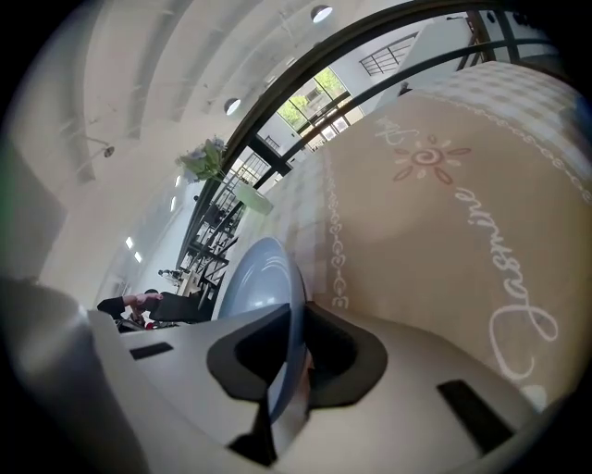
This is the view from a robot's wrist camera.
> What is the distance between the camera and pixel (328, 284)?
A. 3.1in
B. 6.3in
B
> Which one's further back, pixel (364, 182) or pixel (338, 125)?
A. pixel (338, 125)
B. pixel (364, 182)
A
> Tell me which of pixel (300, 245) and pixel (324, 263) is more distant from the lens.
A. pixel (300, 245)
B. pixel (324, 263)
A
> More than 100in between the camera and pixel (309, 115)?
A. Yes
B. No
A
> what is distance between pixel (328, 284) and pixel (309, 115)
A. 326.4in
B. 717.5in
A
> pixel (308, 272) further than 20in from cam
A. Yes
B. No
B
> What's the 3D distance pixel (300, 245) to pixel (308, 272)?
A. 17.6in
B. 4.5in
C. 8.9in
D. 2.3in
D
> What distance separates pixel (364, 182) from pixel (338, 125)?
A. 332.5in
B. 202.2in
A
